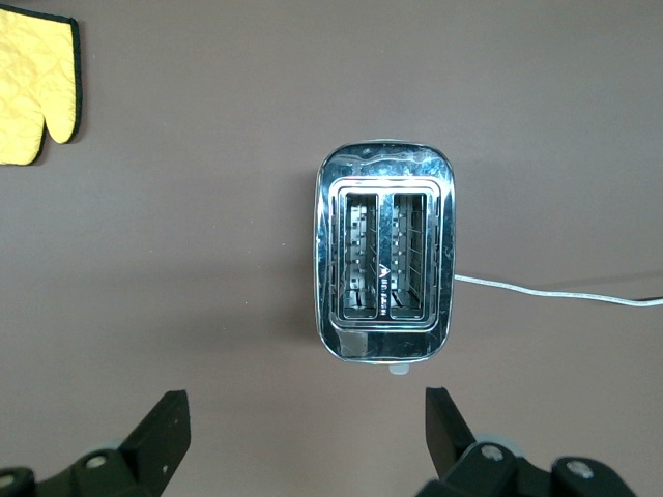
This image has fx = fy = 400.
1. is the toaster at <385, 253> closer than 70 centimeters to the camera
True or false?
True.
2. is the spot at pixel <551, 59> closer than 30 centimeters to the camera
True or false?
False.
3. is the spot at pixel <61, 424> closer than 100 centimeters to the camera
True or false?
True.
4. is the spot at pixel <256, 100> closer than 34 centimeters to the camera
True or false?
False.
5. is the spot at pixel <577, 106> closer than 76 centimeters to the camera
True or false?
True.
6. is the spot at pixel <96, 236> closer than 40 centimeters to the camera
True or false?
False.
